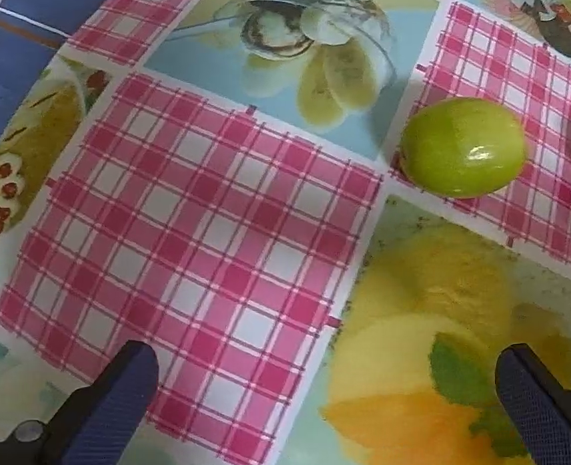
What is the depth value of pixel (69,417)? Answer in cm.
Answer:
7.2
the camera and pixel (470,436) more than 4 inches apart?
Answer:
Yep
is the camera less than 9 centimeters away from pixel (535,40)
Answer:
Nope
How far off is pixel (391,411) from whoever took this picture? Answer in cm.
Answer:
13.3
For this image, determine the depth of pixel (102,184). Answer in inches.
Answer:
5.9
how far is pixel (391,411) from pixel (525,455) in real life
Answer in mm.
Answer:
65
